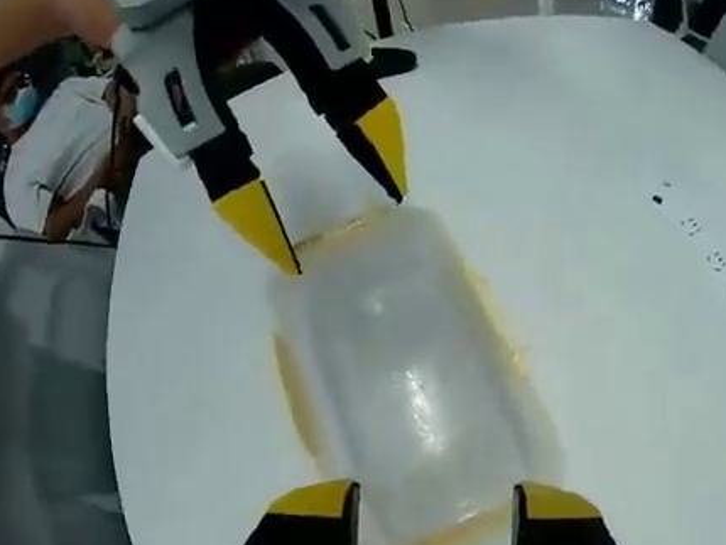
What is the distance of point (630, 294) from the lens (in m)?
0.22

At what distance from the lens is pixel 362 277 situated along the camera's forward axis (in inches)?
11.08

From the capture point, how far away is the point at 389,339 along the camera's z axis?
0.815 ft

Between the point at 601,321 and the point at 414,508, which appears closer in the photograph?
the point at 414,508

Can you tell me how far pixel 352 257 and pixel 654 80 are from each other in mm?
553

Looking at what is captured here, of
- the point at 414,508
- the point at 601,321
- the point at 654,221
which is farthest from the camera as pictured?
the point at 654,221

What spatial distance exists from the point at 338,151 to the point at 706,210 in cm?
40.2

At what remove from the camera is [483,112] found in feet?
1.19

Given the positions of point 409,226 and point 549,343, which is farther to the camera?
point 409,226

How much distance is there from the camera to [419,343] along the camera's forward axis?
0.24 metres

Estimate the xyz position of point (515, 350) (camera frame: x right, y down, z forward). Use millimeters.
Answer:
(103, 52, 221)

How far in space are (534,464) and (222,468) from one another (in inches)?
8.88

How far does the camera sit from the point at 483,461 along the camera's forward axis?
18.9 cm

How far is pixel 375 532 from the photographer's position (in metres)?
0.18

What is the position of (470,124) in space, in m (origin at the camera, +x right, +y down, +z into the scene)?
(0.110, -0.166, 0.354)

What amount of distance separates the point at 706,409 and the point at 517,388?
15.8 centimetres

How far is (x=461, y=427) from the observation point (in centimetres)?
20.4
